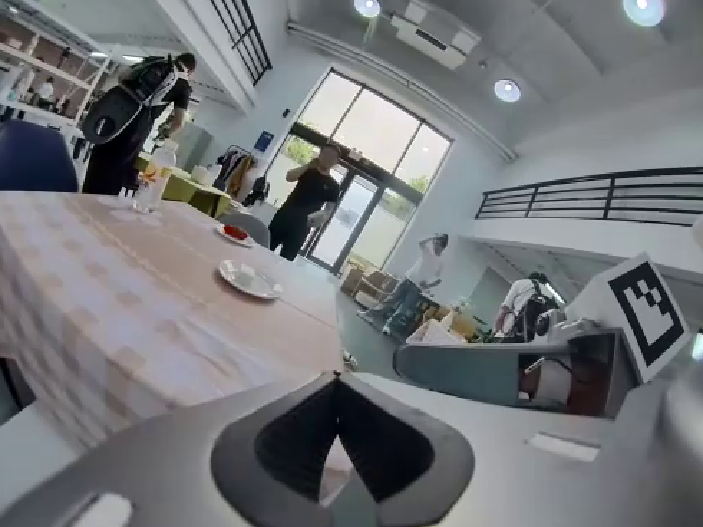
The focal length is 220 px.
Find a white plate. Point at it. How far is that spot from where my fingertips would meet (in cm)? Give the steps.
Where the fingertips would meet: at (352, 368), depth ≈ 11.0 cm
White plate: at (243, 276), depth ≈ 46.0 cm
Forward = object depth - fingertip depth = 46.0 - 11.0 = 35.0 cm
Right of the fingertips ≈ -21.7 cm
Down from the fingertips ≈ -3.7 cm
Straight-line distance = √(forward² + right² + down²) = √(35.0² + (-21.7)² + (-3.7)²) = 41.3 cm
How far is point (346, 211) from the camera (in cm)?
456.1
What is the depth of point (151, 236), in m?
0.37
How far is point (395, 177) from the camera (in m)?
4.45
